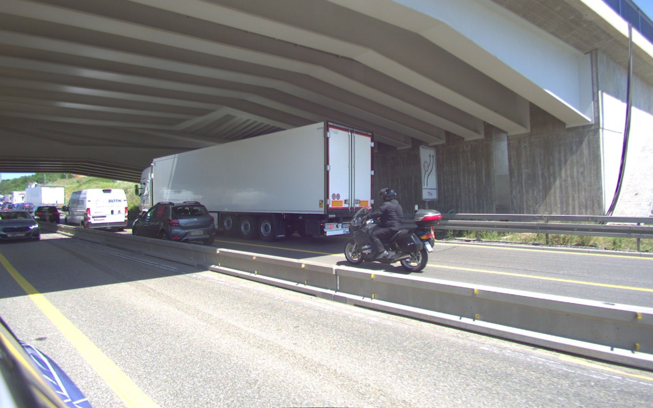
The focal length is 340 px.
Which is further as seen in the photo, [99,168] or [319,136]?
[99,168]

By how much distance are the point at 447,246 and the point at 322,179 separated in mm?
5129

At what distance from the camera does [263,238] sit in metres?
13.1

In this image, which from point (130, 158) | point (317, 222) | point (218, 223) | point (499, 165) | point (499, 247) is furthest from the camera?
point (130, 158)

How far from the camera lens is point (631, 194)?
14096 millimetres

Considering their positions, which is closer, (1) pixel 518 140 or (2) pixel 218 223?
(2) pixel 218 223

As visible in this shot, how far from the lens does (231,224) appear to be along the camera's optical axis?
47.1 feet

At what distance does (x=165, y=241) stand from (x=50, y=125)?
2292cm

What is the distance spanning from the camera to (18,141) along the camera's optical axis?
87.4 feet

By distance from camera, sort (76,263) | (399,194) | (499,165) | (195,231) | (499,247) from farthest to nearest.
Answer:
(499,165), (195,231), (499,247), (76,263), (399,194)

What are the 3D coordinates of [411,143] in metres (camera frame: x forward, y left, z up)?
(18.53, -4.89, 3.16)

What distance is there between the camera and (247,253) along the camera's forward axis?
10.2m

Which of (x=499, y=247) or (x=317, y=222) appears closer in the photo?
(x=499, y=247)

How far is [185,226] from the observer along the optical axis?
1088cm

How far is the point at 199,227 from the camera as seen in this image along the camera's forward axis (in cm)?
1106

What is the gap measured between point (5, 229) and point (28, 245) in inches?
90.3

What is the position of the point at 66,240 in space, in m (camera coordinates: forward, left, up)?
(15.89, 11.92, -1.70)

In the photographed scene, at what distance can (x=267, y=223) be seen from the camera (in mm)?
13027

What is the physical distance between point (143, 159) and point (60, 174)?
11.1 meters

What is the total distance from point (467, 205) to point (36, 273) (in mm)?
16329

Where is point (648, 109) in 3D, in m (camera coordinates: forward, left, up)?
(16.68, -16.06, 4.44)

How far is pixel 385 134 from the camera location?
12.1 m

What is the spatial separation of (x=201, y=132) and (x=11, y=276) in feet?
67.7
